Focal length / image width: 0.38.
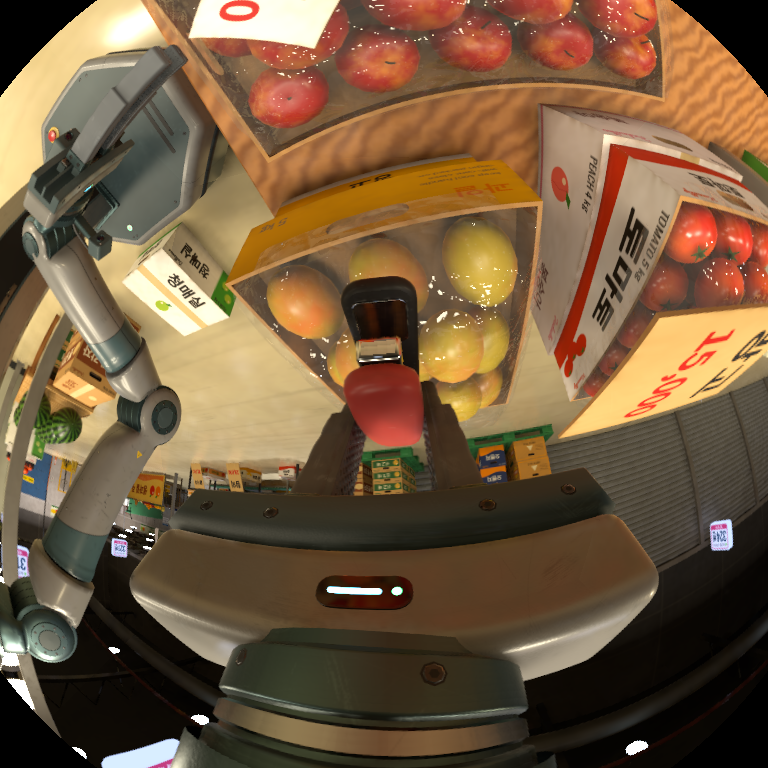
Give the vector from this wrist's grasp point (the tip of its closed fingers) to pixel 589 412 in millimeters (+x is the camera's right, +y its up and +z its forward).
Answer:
(247, -24, 86)

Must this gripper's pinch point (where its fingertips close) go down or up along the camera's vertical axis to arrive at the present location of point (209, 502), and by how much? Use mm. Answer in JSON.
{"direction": "down", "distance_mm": 26}

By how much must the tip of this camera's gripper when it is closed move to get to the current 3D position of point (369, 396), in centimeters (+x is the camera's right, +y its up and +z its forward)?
(-1.3, 0.6, -9.4)

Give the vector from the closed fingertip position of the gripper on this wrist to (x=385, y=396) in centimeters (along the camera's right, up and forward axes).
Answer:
(-0.7, 0.6, -9.4)

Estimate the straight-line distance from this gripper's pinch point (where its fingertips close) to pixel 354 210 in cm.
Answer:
19.2

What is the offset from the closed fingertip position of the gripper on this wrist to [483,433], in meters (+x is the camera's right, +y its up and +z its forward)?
(1.101, -0.540, 2.852)

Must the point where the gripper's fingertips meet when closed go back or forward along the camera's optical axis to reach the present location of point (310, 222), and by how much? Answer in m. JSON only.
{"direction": "forward", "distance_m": 0.058}

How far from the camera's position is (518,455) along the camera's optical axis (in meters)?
2.957

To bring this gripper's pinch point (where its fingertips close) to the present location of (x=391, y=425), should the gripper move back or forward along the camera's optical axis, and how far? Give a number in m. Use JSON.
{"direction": "back", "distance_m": 0.068}

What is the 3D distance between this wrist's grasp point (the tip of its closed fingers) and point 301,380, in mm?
1707

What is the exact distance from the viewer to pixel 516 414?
2589mm

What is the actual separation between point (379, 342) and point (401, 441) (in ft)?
0.264

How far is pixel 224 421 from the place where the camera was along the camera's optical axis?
2463 mm

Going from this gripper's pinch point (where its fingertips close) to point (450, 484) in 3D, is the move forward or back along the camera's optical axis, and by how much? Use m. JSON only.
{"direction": "back", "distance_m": 0.116}

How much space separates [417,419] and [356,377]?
0.042 meters

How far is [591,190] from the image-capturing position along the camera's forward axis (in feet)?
0.724

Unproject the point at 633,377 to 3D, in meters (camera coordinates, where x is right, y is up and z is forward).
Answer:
(0.251, 0.007, 0.214)

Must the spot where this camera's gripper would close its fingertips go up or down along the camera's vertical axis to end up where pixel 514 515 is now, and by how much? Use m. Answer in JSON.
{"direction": "down", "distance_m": 0.021}

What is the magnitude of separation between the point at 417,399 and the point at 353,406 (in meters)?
0.028

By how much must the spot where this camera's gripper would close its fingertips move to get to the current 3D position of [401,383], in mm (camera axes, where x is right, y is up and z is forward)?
(-1, 11, -96)
